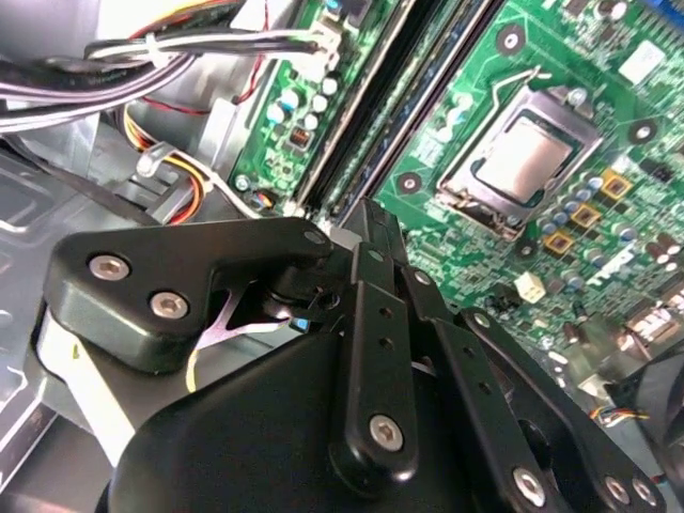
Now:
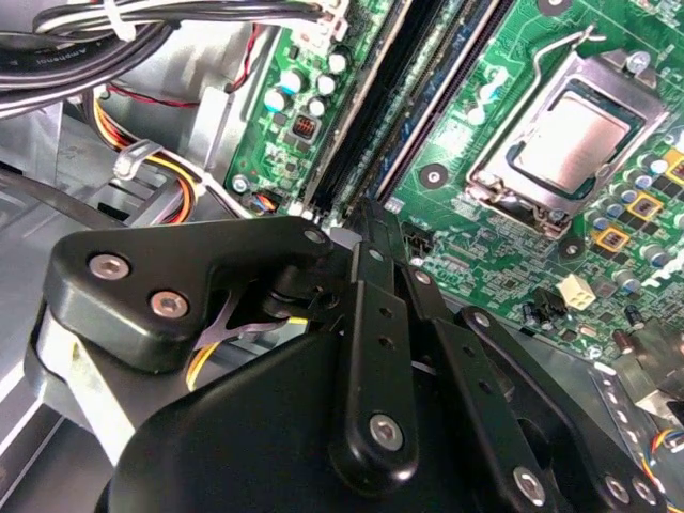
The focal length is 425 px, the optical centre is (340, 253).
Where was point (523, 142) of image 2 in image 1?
[484, 158]
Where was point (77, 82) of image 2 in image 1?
[115, 98]
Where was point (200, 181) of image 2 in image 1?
[208, 179]
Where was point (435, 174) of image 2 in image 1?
[411, 181]
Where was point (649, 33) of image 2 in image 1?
[586, 74]
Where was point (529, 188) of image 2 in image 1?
[489, 196]
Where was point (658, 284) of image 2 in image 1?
[600, 283]
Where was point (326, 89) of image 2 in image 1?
[319, 107]
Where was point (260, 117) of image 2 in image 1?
[262, 126]
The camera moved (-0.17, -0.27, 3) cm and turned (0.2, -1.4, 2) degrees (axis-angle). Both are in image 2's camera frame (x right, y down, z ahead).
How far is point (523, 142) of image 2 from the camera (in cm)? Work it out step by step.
Match in image 1: (484, 158)
Lens distortion: small
Corrected for the turn = (484, 158) rotated by (-0.2, 1.4, -2) degrees = (492, 154)
Disparity in x = 492 - 523 = -31 px
Pixels from centre = 492 - 340 = 152 px
Depth = (focal length × move right - pixels from centre × move ahead) / disparity = (425 × (-0.17) - 152 × 3) / (-31) = (-72.25 - 456) / (-31) = -528.25 / (-31) = 17.0 cm
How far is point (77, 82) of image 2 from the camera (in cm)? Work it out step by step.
Match in image 1: (115, 98)
Lens distortion: small
Corrected for the turn = (115, 98) rotated by (-0.2, 1.4, -2) degrees = (123, 109)
Disparity in x = 123 - 77 = 46 px
Pixels from centre = 123 - 340 = -217 px
Depth = (focal length × move right - pixels from centre × move ahead) / disparity = (425 × (-0.17) - (-217) × 3) / 46 = (-72.25 - (-651)) / 46 = 578.75 / 46 = 12.6 cm
